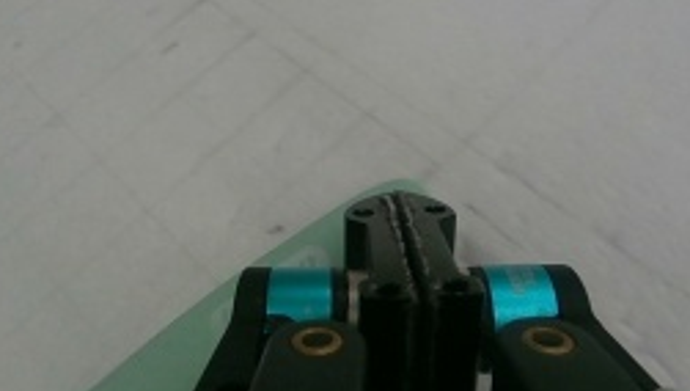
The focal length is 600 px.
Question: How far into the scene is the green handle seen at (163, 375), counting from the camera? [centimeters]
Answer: 9.7 centimeters

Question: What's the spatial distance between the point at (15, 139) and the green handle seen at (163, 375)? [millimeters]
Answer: 79 millimeters

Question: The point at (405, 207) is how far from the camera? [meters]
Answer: 0.094 meters

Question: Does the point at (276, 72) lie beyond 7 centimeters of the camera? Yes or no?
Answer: yes

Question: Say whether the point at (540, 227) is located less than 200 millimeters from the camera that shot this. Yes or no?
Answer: yes

